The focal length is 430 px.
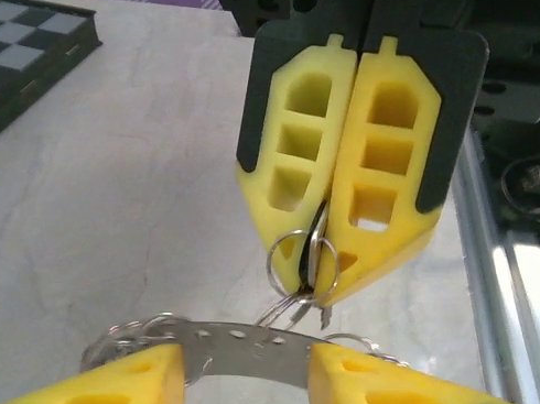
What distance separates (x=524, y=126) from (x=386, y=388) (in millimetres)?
384

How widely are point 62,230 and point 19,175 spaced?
8.3 centimetres

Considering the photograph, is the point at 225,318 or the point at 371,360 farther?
the point at 225,318

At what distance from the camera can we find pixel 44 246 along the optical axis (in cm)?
32.5

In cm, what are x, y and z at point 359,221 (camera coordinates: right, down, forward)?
(2.3, 0.5, 11.2)

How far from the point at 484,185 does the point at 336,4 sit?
35.0 centimetres

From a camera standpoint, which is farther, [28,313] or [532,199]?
[532,199]

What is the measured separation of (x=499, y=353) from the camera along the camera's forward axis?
296 mm

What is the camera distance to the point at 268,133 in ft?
0.358

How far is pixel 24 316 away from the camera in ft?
0.935

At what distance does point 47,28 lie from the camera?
0.475 meters

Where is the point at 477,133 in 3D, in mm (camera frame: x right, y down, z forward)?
(207, -68, 445)

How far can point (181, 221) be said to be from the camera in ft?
1.152

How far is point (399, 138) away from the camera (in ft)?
0.323

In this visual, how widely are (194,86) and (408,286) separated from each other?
1.020 feet

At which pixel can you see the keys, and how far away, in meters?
[311,259], 0.106 meters

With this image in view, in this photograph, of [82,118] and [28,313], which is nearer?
[28,313]

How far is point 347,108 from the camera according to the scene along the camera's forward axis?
0.103 meters
